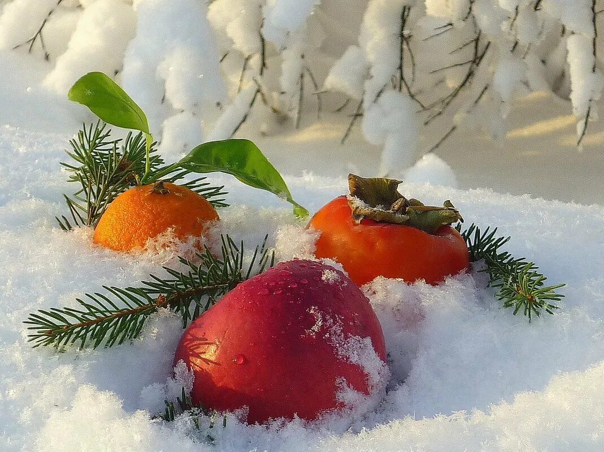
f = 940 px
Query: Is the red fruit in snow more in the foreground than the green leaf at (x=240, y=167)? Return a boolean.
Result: true
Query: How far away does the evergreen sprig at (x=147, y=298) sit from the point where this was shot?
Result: Estimated at 39.1 cm.
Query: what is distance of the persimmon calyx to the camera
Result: It's roughly 42.1 cm from the lens.
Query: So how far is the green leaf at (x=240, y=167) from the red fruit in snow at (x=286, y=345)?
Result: About 10.2 cm apart.
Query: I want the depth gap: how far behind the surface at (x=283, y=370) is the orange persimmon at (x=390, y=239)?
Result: by 5.7 cm
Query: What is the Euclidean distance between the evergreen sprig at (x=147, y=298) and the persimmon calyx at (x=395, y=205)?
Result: That's roughly 11.7 cm.
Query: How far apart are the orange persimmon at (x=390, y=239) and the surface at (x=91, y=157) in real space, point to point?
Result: ~16.5 cm
